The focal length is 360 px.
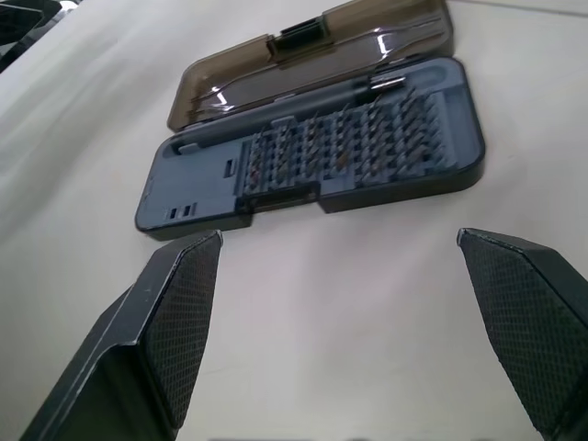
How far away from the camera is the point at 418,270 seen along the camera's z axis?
159mm

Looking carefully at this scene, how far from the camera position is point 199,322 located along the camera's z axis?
0.08 metres

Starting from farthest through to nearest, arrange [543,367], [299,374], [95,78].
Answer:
[95,78] → [299,374] → [543,367]

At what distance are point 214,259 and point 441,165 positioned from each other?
120 mm

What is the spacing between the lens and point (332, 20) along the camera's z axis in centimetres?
26.4

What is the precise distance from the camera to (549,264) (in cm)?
7.0

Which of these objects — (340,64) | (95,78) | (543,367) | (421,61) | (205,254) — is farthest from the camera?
(95,78)

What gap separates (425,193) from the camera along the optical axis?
0.571ft

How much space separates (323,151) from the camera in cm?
20.4

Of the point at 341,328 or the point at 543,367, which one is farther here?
the point at 341,328

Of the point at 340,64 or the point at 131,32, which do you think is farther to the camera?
the point at 131,32

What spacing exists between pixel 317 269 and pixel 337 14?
19.5 cm

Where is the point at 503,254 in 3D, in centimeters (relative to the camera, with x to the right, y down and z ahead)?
(4.7, 0.7, 8.0)

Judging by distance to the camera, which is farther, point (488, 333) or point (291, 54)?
point (291, 54)

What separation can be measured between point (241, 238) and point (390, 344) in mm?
103

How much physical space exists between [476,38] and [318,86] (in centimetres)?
9.7

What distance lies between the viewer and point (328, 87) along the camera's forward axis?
0.22m

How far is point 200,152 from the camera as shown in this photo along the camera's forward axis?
0.25 metres

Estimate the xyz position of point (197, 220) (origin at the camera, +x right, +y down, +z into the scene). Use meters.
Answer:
(-0.055, 0.000, 0.217)

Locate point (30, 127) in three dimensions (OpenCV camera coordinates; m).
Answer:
(-0.303, -0.109, 0.419)

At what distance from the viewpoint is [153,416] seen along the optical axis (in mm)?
62

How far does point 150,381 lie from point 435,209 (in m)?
0.15

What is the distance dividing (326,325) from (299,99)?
0.14m
